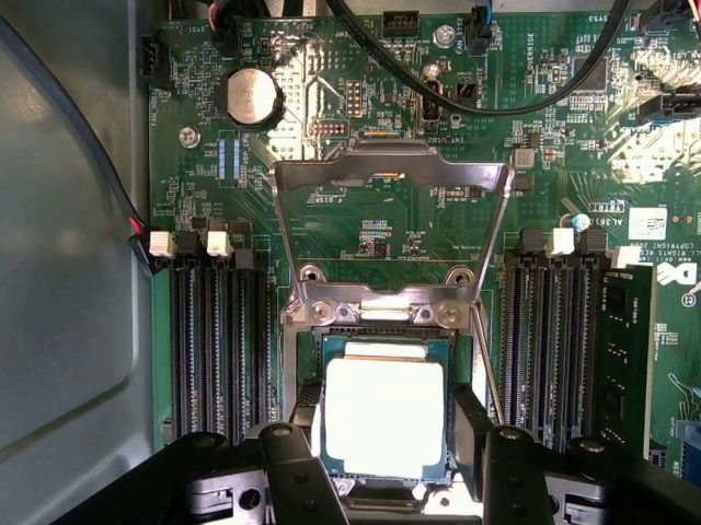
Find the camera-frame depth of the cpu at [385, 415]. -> approx. 6.2 inches
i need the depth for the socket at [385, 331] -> approx. 6.2 inches
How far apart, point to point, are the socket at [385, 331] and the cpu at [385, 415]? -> approx. 1.2 inches
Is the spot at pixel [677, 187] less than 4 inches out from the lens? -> nope
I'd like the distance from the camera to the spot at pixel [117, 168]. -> approx. 5.9 inches
